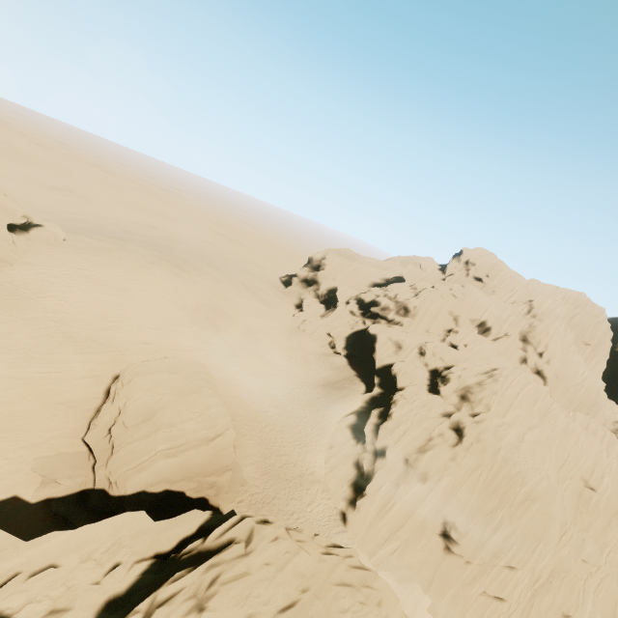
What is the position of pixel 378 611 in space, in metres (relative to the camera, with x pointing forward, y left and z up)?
(9.30, -2.08, -9.11)

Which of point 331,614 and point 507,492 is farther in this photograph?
point 507,492

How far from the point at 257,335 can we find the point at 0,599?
34.8 meters

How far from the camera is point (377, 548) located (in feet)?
71.3

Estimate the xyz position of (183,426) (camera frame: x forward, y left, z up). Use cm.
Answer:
(2011, 814, -764)

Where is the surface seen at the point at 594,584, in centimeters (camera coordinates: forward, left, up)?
(2800, -2586, -2498)

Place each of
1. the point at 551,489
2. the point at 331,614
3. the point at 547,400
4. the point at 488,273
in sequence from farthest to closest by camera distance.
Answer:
the point at 488,273, the point at 547,400, the point at 551,489, the point at 331,614

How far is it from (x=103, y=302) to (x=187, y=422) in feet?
54.0

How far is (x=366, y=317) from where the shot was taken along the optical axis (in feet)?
184

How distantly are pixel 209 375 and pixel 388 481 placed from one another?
16.7 meters

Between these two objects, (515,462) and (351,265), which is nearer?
(515,462)

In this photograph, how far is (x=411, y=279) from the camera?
61.0 m

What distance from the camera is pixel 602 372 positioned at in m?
52.1

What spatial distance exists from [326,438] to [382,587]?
2078cm

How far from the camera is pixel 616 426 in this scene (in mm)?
43719

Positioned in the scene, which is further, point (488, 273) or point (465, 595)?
point (488, 273)

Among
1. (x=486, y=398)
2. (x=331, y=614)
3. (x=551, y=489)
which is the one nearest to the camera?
(x=331, y=614)

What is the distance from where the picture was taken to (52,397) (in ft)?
67.1

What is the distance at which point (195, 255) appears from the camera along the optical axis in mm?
68812

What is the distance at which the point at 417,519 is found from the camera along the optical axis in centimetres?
2316

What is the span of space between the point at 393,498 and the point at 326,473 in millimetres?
6197

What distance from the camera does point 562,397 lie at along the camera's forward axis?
41.4 metres

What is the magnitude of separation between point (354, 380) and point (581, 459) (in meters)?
24.7
